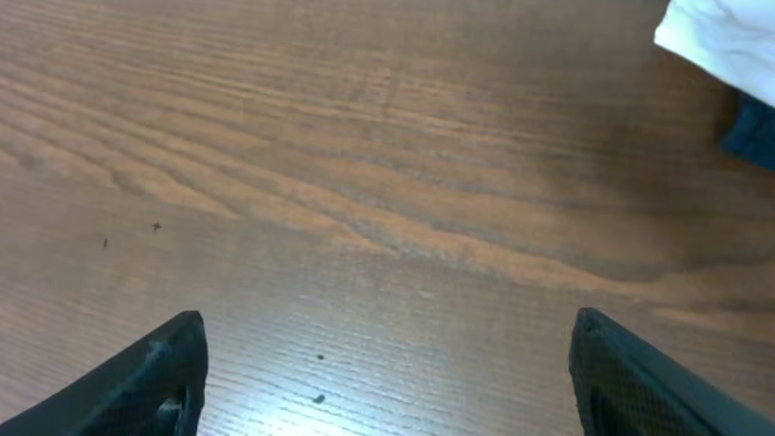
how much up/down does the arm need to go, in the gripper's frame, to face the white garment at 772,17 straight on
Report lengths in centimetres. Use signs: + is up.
+4.1
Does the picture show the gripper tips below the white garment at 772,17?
yes
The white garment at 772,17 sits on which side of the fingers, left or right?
right
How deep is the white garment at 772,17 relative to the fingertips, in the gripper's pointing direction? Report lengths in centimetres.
16.6
